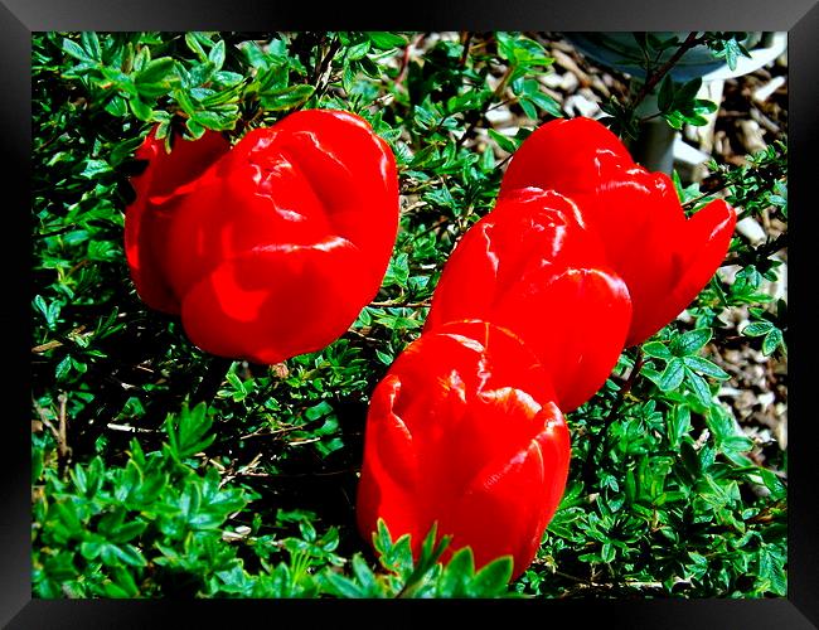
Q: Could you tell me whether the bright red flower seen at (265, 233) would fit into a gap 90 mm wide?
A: yes
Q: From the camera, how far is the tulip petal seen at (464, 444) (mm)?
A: about 448 mm
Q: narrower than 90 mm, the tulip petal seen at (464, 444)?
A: yes
